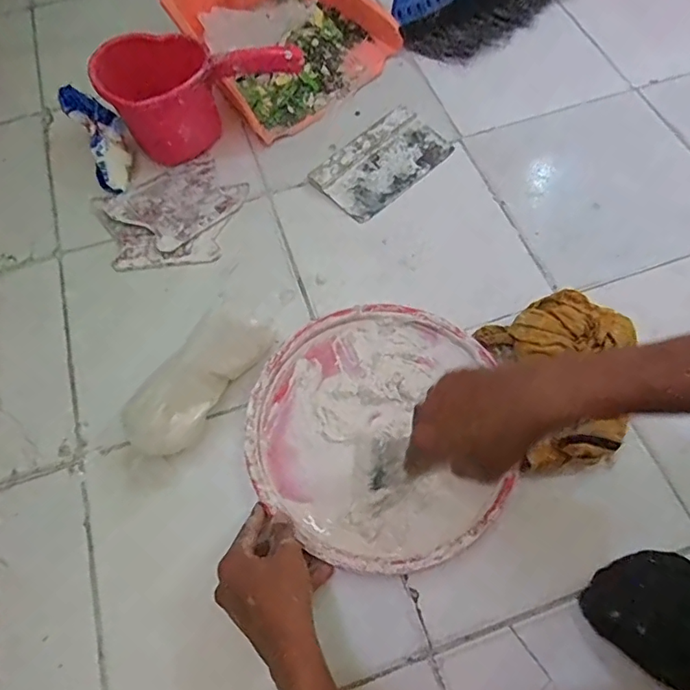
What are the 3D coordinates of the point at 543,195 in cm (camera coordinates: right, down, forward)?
(27.0, -20.3, 69.3)

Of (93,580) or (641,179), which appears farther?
(641,179)

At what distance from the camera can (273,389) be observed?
0.584 metres

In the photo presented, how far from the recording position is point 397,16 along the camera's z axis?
2.694 ft

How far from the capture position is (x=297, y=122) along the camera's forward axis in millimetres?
775

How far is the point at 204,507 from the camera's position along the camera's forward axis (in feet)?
1.783

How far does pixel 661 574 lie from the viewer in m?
0.488

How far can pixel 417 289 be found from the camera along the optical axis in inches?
26.45

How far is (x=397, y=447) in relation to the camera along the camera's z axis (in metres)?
0.524

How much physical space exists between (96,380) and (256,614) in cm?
34.8

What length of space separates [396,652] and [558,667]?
148 millimetres

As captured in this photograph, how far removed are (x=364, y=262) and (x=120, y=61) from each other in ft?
1.374

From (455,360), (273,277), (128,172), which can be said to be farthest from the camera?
(128,172)

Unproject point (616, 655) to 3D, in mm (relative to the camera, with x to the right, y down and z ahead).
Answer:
(248, 284, 466)

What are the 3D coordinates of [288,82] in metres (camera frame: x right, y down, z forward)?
(-0.088, -0.405, 0.788)

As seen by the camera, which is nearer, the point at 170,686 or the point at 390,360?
the point at 170,686

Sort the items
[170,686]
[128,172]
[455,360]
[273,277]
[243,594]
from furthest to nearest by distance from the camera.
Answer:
[128,172] → [273,277] → [455,360] → [170,686] → [243,594]

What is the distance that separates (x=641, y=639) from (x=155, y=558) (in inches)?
18.26

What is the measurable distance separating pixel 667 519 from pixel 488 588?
19.5cm

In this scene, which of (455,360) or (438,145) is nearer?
(455,360)

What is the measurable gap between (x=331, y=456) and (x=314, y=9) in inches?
28.86

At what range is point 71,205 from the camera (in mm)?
725

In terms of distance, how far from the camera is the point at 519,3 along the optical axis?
84.2 cm
